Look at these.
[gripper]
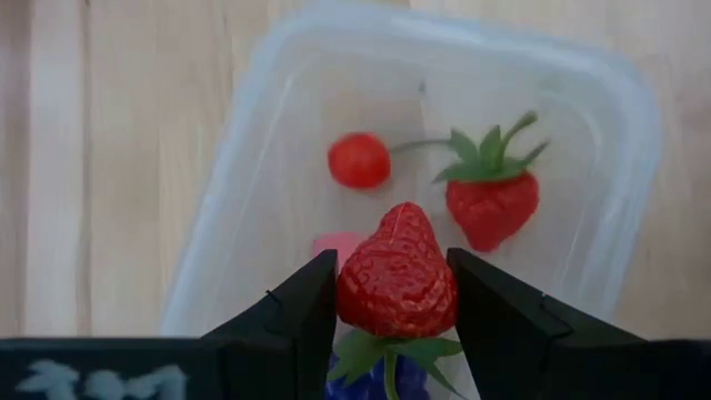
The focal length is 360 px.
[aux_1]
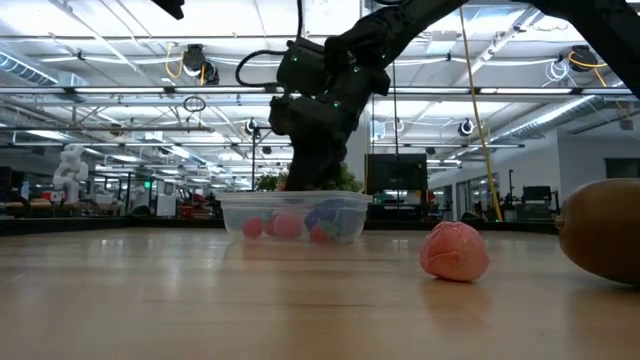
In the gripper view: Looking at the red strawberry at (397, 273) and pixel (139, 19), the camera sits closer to the red strawberry at (397, 273).
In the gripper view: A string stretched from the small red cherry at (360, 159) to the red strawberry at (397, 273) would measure 6.6 cm.
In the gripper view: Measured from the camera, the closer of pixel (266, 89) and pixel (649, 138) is pixel (649, 138).
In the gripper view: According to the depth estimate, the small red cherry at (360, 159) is 14.0 cm from the camera.
